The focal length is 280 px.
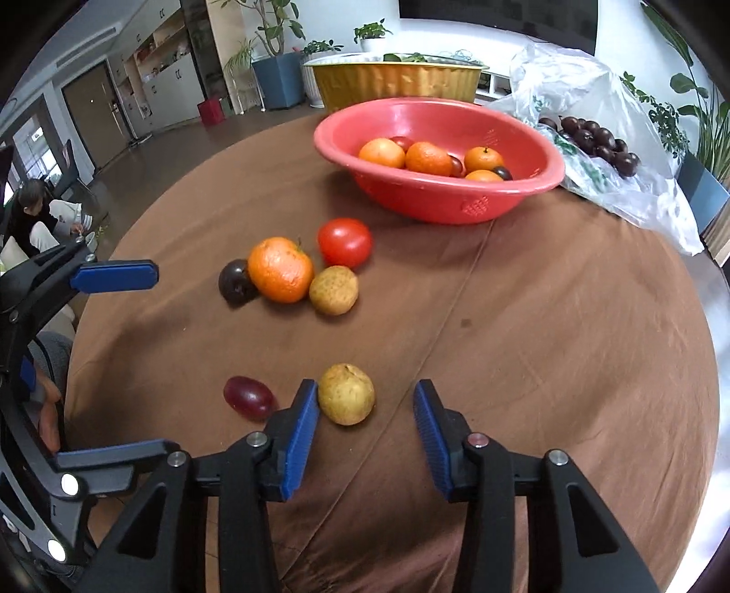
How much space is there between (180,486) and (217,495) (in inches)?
0.56

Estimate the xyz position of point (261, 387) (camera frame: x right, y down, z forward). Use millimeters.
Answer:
(-49, 33, 122)

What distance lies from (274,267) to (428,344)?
8.8 centimetres

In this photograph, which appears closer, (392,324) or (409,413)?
(409,413)

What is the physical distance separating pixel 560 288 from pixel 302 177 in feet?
0.785

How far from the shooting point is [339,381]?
11.3 centimetres

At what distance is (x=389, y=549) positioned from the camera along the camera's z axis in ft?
0.291

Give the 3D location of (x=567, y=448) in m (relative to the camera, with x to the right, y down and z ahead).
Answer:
(0.101, 0.066, 0.102)

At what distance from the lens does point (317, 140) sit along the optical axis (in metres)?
0.165

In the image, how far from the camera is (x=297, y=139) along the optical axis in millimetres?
304

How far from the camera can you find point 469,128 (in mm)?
221

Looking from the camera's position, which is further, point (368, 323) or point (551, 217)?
point (551, 217)

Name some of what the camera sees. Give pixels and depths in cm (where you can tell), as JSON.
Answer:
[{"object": "clear plastic bag", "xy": [606, 151]}, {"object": "tomato", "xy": [344, 241], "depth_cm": 15.3}, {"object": "brown cloth", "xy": [547, 342], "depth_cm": 13.5}, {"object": "dark plum", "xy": [237, 281], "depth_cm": 15.2}, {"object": "red grape", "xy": [249, 397], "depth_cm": 11.7}, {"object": "gold foil tray", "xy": [396, 80], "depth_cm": 20.9}]

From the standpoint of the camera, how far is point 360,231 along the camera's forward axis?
15.6cm

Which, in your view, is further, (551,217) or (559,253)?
(551,217)

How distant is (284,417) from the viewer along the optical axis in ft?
0.296

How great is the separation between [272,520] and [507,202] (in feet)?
0.725

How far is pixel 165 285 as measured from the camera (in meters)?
0.182
